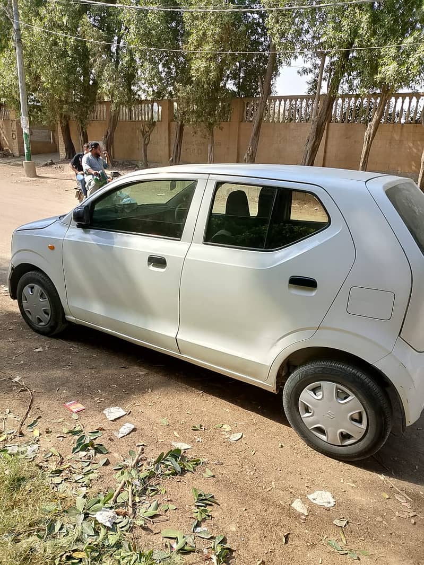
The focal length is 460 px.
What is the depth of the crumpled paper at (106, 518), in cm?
246.3
